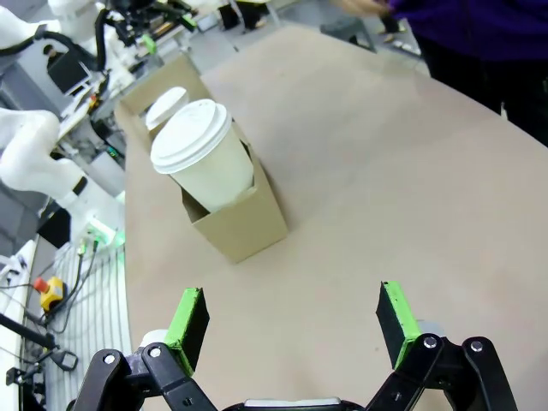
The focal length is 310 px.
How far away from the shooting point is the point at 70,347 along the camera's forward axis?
63.2cm

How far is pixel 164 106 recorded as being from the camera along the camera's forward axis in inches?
13.41

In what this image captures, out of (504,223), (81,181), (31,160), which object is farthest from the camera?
(81,181)

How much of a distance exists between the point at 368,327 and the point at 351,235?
108mm

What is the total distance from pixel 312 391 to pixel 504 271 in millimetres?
216

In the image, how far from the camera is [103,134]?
2.024m

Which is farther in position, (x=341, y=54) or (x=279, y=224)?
(x=341, y=54)

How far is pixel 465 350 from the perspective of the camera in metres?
0.081

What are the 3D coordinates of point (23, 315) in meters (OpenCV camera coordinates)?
(-0.712, 0.290, 0.643)

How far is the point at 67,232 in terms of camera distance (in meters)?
1.919

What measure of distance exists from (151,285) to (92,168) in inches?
85.15

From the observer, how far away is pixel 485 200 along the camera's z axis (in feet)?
0.944

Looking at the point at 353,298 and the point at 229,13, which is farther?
the point at 229,13

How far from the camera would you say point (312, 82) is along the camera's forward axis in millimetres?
575

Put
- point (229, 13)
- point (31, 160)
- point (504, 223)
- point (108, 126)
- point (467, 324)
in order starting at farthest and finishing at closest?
point (229, 13)
point (108, 126)
point (31, 160)
point (504, 223)
point (467, 324)

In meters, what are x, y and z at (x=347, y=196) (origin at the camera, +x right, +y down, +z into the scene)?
(0.089, -0.021, 0.374)

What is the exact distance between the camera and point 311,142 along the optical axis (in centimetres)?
46.4

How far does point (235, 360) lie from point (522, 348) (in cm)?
28.6

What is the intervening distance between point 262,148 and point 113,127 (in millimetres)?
2022

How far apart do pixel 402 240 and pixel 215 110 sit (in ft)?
0.749

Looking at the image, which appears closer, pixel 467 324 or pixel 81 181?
pixel 467 324

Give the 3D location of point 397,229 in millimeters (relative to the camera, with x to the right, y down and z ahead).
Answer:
(133, 18, 318)

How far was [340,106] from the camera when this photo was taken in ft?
1.613
